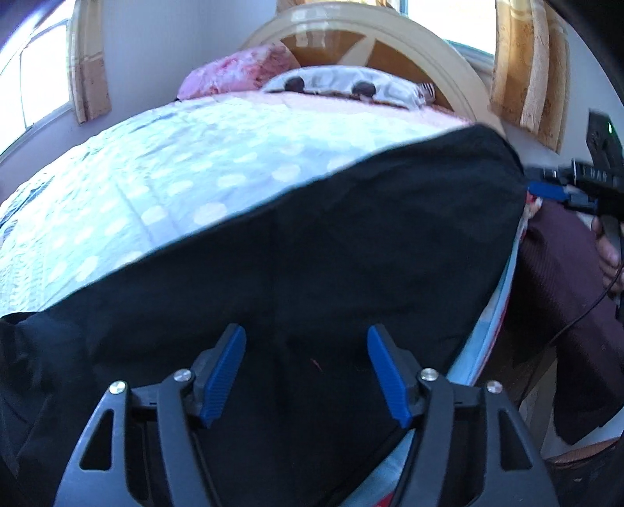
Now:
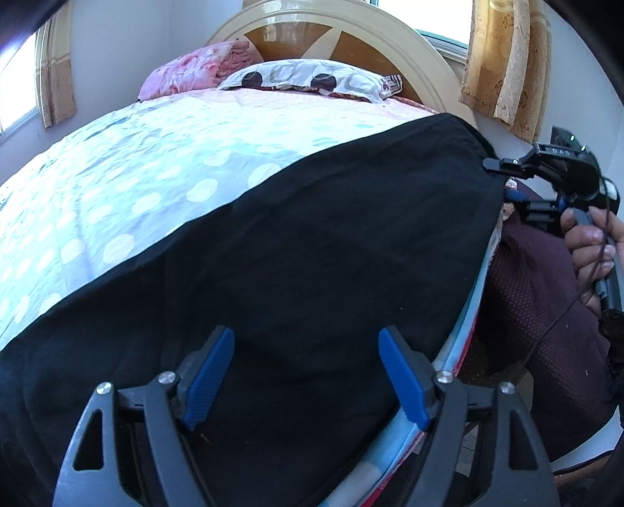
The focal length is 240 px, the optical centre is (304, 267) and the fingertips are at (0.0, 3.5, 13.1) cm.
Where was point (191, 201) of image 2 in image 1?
[277, 179]
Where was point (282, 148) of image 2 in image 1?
[350, 144]
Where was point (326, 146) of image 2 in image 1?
[387, 146]
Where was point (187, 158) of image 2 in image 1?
[259, 148]
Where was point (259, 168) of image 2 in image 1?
[335, 158]
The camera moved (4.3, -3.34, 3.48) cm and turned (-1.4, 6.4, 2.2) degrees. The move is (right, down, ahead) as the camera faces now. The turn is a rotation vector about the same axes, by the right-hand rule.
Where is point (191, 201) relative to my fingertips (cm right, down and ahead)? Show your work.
Match in image 1: (277, 179)
Lens distortion: too large to triangulate
Estimated depth: about 18.5 cm
Right of the camera: about -9.8 cm
Down from the camera: about -5.7 cm
Offset = (right, down, depth) - fingertips = (-9.8, -5.7, 18.5) - (0.0, 3.5, 13.1) = (-9.8, -9.2, 5.4) cm
Between the fingers? no
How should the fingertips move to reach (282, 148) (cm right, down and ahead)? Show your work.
Match in image 1: (350, 144)
Lens distortion: too large to triangulate
Estimated depth: about 23.2 cm
Right of the camera: about -2.3 cm
Down from the camera: about -12.7 cm
Offset = (right, down, depth) - fingertips = (-2.3, -12.7, 23.2) - (0.0, 3.5, 13.1) = (-2.3, -16.2, 10.1) cm
Between the fingers? no
